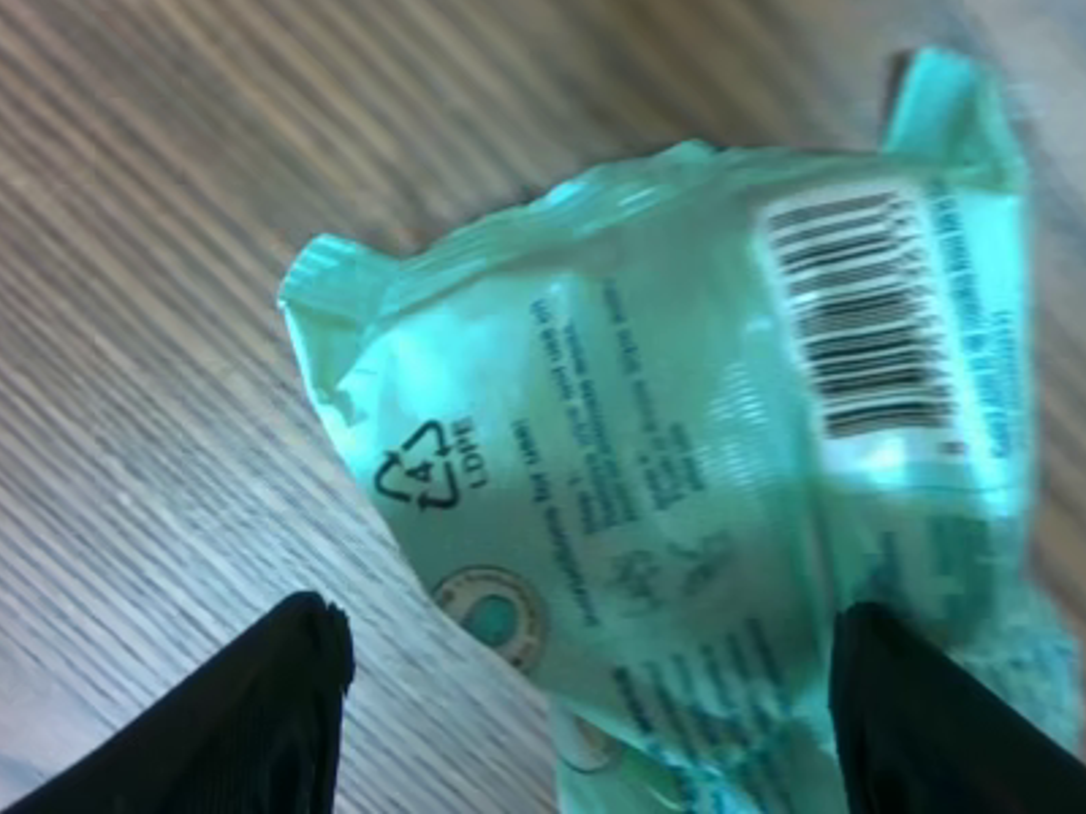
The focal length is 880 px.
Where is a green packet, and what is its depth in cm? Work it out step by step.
Location: (674, 394)
Edges: (420, 578), (1026, 388)
Size in pixels = √((1026 - 420)² + (578 - 388)²) = 635 px
True size ≈ 6.7 cm
Distance = focal length · true size / size in pixels = 880 · 6.7 / 635 = 9.3 cm
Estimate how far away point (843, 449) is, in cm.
9.1
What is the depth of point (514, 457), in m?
0.093
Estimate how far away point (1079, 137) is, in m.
0.101
